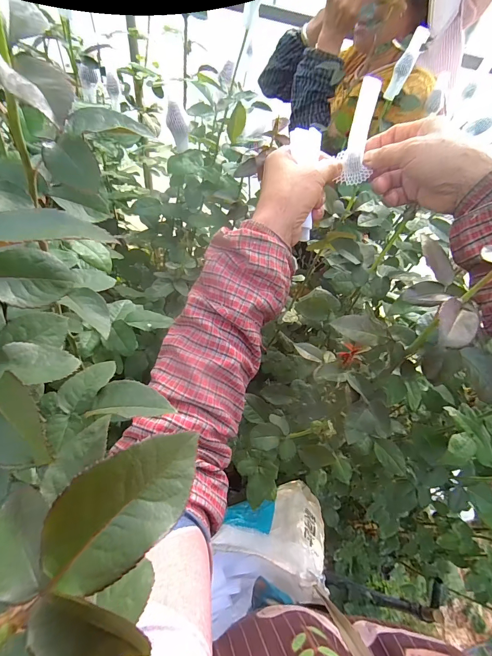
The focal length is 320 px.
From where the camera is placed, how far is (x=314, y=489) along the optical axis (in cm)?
51.8

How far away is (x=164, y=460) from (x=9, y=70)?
0.164 m

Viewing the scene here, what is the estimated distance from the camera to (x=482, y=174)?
0.901 feet

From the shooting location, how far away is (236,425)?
0.319 metres

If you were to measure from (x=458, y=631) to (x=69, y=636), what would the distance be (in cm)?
159.5

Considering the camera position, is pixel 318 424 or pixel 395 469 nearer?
pixel 318 424

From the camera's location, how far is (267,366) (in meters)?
0.680

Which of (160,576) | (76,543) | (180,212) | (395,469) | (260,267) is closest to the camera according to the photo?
(76,543)

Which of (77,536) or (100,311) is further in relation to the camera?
(100,311)

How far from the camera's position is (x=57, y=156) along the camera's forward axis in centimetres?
17.1

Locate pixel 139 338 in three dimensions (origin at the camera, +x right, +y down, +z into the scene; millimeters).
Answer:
(-104, 10, 313)

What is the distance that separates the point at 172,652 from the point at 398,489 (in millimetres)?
407

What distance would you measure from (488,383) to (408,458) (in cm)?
26.3

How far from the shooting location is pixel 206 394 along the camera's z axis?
27.6 cm

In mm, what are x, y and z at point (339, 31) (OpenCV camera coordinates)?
(191, -602, 652)

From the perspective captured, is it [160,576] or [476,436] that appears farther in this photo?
[476,436]

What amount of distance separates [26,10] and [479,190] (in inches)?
13.15

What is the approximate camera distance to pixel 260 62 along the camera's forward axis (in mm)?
972

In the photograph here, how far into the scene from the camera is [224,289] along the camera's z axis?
29.1 cm

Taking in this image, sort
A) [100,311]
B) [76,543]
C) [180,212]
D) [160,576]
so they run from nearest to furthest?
1. [76,543]
2. [160,576]
3. [100,311]
4. [180,212]

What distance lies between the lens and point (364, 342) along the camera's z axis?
0.275 metres

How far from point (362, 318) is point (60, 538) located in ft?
0.869

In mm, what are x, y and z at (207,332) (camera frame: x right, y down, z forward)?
(-34, 4, 286)
